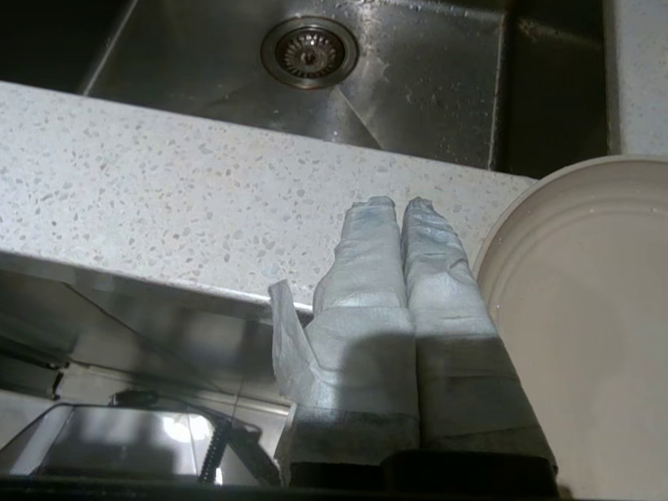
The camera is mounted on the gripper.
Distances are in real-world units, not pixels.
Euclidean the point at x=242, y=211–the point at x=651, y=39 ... 32.1 cm
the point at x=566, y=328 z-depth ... 25.0 cm
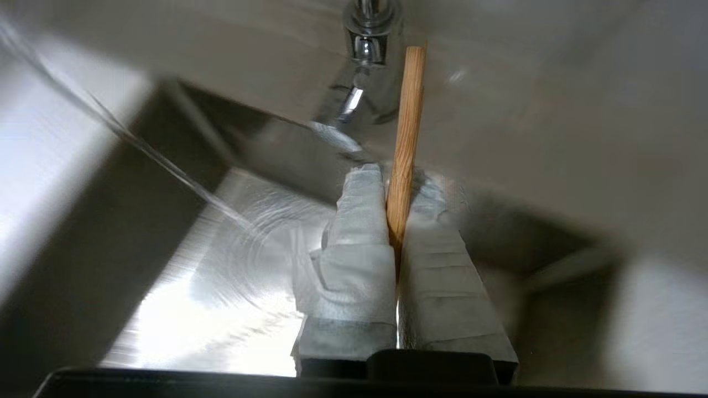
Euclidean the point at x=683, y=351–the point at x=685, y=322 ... 2.1 cm
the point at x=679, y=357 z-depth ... 25.8 cm
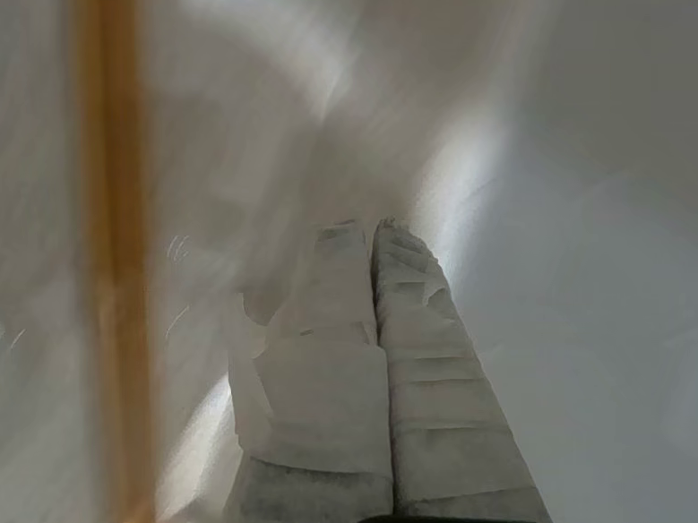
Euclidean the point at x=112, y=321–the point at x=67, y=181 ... 3.7 cm
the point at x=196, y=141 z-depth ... 14.4 cm
